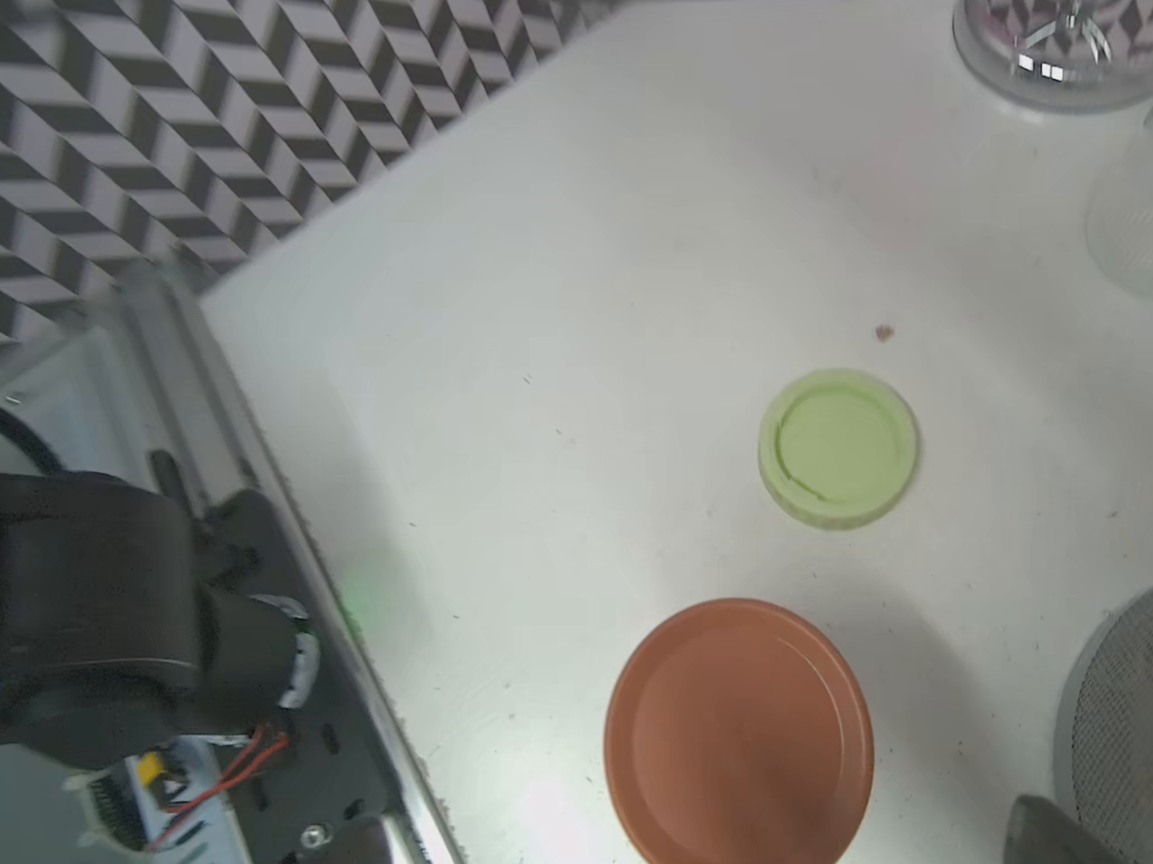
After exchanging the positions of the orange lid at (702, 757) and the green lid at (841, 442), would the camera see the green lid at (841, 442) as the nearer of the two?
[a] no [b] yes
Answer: b
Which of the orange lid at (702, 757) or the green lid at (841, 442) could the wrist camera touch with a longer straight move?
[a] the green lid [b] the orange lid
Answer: a
